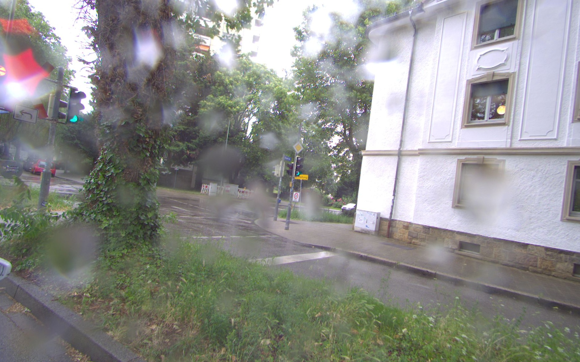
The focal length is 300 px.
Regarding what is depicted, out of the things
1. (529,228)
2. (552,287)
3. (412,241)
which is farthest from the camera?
(412,241)

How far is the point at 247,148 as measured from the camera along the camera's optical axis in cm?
3539

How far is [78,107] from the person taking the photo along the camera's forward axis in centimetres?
707

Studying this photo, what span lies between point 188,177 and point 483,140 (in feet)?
145

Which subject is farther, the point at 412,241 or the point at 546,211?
the point at 412,241

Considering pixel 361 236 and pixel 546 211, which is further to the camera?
pixel 361 236

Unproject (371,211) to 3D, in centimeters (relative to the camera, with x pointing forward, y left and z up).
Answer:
(1440, -385, -102)

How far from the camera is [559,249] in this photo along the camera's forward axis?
29.9ft

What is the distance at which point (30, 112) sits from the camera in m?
6.46

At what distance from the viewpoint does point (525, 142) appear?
32.9ft

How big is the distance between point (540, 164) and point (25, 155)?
8983cm

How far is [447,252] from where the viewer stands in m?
11.4

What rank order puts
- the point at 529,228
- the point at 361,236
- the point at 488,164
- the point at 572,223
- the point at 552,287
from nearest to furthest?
the point at 552,287, the point at 572,223, the point at 529,228, the point at 488,164, the point at 361,236

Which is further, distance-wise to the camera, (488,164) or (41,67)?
(488,164)

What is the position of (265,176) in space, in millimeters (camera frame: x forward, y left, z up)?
(49645, 4246, 2098)

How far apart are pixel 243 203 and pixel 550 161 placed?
1127 inches

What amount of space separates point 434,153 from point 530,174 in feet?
10.5

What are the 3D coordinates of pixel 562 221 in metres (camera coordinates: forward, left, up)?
(9.16, -8.34, -0.96)

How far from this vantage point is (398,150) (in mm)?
13648

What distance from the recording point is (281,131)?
35.7 meters

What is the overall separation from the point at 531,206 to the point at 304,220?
10693mm

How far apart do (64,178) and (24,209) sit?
2.55 m

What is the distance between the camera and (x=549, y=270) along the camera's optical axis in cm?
919
